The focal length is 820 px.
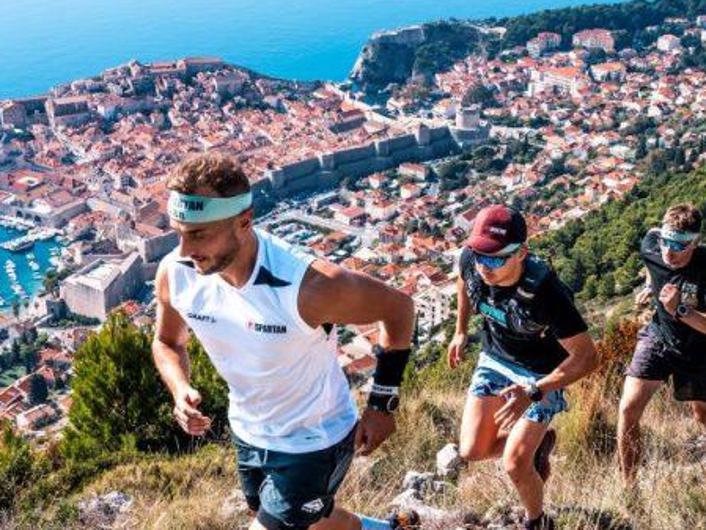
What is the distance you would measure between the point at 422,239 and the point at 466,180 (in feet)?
42.1

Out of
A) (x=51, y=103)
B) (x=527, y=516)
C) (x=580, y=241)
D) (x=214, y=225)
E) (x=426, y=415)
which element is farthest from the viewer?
(x=51, y=103)

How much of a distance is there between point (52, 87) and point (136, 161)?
65.2 ft

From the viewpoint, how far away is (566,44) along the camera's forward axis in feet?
254

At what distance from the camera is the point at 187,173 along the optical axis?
6.46 ft

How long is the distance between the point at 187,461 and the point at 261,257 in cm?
435

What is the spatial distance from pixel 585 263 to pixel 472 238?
26811mm

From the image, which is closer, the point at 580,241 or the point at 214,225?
the point at 214,225

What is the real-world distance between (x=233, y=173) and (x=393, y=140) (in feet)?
186

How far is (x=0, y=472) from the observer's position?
786cm

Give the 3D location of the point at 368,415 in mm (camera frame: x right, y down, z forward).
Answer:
(45, 400, 2176)

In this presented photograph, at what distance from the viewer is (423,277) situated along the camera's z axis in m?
35.2

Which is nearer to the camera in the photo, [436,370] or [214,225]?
[214,225]

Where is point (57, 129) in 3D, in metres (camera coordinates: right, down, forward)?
(-21.85, -10.04, 63.57)

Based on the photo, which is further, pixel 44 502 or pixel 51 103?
pixel 51 103

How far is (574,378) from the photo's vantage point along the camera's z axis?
2.57 m

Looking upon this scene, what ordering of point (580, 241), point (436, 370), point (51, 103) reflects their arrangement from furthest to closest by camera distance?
point (51, 103) > point (580, 241) > point (436, 370)

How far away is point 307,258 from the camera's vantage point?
2.07 meters

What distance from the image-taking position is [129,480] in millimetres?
5895

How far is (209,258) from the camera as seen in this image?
1972mm

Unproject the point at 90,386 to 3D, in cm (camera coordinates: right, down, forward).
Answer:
(-311, 145, 1009)

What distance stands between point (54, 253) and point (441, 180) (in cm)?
2331

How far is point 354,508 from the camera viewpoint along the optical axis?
11.0ft
